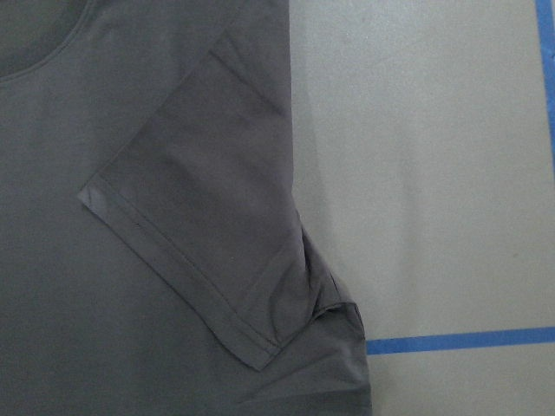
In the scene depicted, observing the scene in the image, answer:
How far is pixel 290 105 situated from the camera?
0.889 feet

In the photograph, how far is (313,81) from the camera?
10.68 inches

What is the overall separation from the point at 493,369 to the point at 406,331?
2.34 inches

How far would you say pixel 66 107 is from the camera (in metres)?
0.287

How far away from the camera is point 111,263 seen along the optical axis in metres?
0.280

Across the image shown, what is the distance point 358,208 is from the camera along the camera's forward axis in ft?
0.876

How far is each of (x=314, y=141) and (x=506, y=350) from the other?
18.3 cm

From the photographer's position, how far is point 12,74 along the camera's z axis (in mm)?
291

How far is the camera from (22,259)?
28.7 centimetres

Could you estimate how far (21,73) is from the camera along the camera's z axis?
0.954ft

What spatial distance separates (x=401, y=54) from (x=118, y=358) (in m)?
0.283

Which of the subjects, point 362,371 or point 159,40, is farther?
point 159,40

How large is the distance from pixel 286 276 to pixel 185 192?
0.089 m

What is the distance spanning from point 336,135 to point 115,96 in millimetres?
157

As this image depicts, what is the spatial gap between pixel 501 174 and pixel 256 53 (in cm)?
18.1

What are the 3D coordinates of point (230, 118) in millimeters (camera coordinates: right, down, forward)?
(-33, -61, 275)

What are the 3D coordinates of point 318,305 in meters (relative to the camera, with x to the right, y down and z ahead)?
(0.026, 0.063, 0.256)

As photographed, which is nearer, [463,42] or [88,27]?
[463,42]

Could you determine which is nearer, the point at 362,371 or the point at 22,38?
the point at 362,371

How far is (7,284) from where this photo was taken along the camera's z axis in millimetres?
288

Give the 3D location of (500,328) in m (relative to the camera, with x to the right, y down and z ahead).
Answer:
(0.142, 0.078, 0.256)
